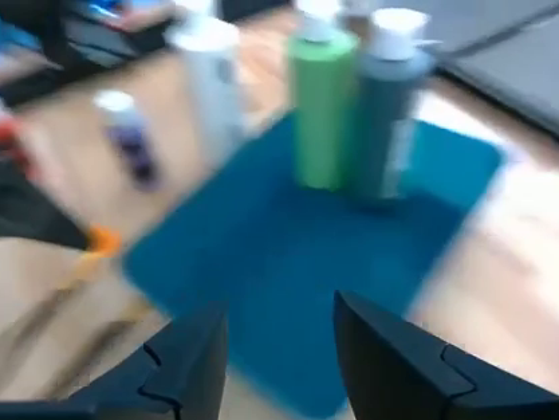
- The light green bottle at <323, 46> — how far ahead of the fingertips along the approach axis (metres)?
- It's 0.246 metres.
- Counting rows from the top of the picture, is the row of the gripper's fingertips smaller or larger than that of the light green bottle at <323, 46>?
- The row number is larger for the gripper's fingertips.
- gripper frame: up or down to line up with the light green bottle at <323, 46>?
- It's up.
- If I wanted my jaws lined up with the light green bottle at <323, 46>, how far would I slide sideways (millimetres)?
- Looks like 43 millimetres to the right.
